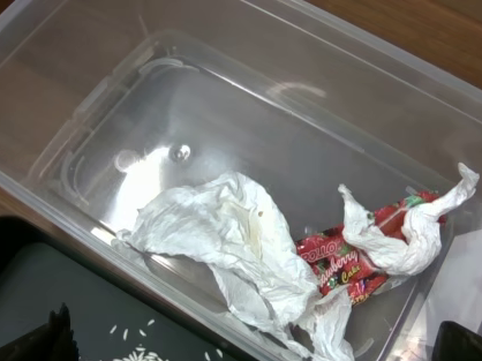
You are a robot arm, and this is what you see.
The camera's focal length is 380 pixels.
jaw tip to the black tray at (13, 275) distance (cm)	25.2
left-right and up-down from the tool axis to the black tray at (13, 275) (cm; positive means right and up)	-17.8, -9.2
